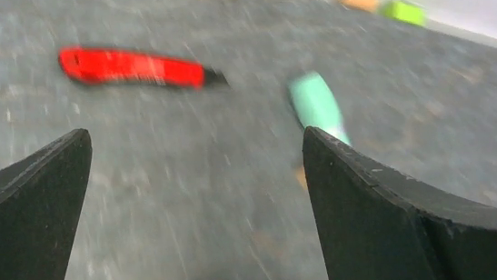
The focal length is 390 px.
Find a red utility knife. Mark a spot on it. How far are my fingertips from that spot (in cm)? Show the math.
Where the fingertips would meet: at (195, 138), depth ≈ 14.9 cm
Red utility knife: at (94, 65), depth ≈ 37.0 cm
Forward = object depth - fingertip depth = 37.0 - 14.9 = 22.1 cm
Right of the fingertips ≈ -9.9 cm
Down from the fingertips ≈ -4.1 cm
Distance = √(forward² + right² + down²) = √(22.1² + (-9.9)² + (-4.1)²) = 24.6 cm
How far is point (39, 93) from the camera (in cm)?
36.9
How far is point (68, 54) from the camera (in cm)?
36.7
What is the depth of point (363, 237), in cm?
9.4
